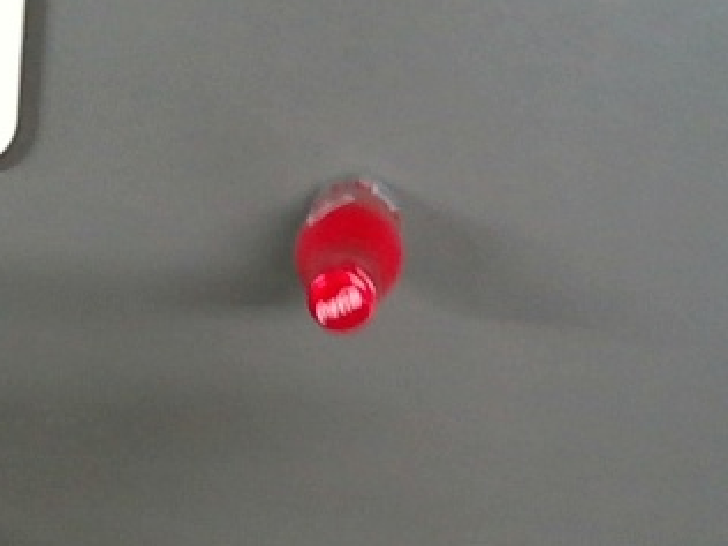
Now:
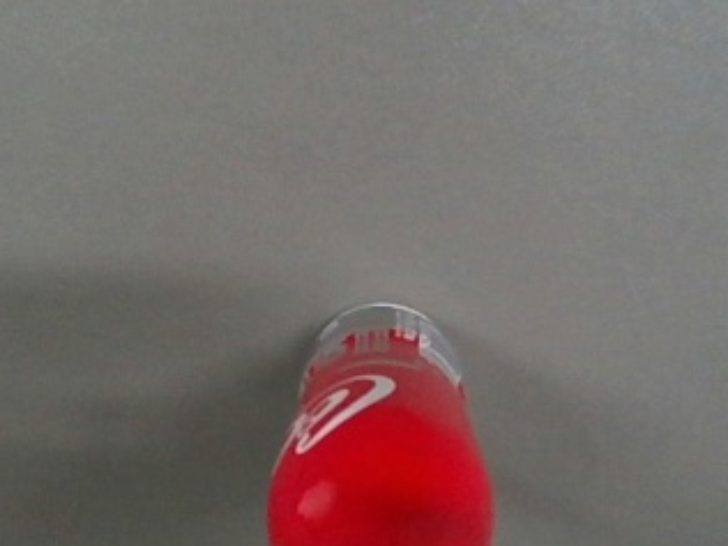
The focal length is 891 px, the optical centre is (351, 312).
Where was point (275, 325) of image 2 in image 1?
[291, 189]
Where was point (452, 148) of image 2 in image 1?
[389, 83]
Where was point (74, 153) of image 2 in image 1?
[175, 91]
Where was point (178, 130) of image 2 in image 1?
[234, 76]
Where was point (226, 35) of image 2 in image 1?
[260, 22]
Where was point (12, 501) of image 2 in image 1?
[140, 297]
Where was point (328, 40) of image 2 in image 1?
[317, 23]
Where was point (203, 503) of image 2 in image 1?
[252, 295]
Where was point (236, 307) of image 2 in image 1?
[268, 178]
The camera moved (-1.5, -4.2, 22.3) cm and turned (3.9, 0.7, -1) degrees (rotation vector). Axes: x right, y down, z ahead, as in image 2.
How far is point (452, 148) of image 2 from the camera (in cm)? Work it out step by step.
Same point in image 1: (389, 83)
Lens distortion: small
With the camera's turn undone = (389, 83) rotated by (-3.9, -0.7, 1) degrees = (381, 147)
Disparity in x = 381 - 452 = -71 px
Pixels from centre = 381 - 351 = 30 px
Depth = (focal length * move right - pixels from centre * move ahead) / disparity = (891 * (-1.5) - 30 * 22.3) / (-71) = (-1336.5 - 669) / (-71) = -2005.5 / (-71) = 28.2 cm
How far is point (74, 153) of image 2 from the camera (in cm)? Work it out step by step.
Same point in image 1: (175, 91)
Lens distortion: small
With the camera's turn undone = (175, 91) rotated by (-3.9, -0.7, 1) degrees = (170, 151)
Disparity in x = 170 - 74 = 96 px
Pixels from centre = 170 - 351 = -181 px
Depth = (focal length * move right - pixels from centre * move ahead) / disparity = (891 * (-1.5) - (-181) * 22.3) / 96 = (-1336.5 - (-4036.3)) / 96 = 2699.8 / 96 = 28.1 cm
